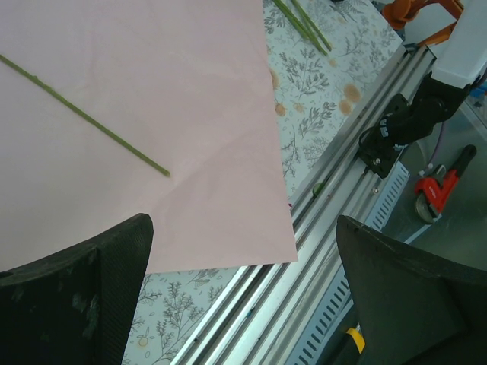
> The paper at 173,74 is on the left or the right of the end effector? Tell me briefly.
Looks like left.
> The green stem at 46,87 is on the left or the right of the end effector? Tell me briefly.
Looks like left.
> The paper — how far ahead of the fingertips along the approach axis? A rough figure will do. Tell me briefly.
The paper: 0.29 metres.
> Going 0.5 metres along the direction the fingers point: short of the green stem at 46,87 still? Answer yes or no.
No.
